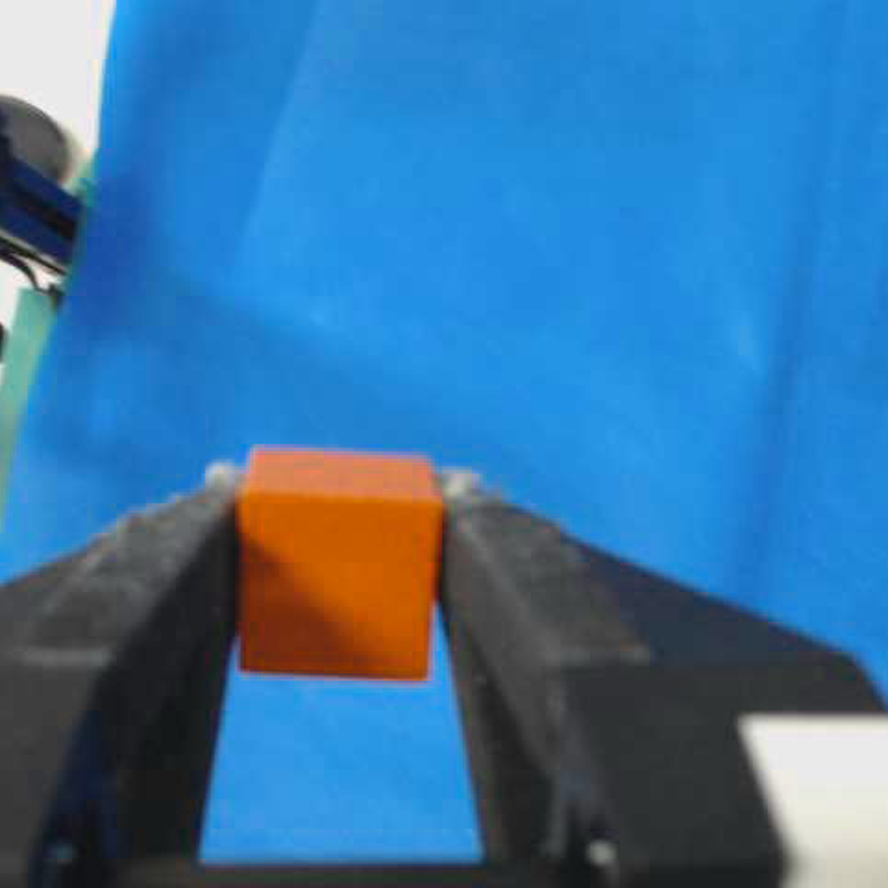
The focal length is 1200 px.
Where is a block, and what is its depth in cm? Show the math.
Pixel: (337, 561)
Endpoints: (331, 678), (343, 453)
Size in the image = sqrt((343 - 331)**2 + (678 - 453)**2) = 225 px
Physical size ~ 2.9 cm
Depth = focal length * physical size / size in the image = 1200 * 2.9 / 225 = 15.5 cm
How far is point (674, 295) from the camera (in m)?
0.369
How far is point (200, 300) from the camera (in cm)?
38.6
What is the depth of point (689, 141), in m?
0.372
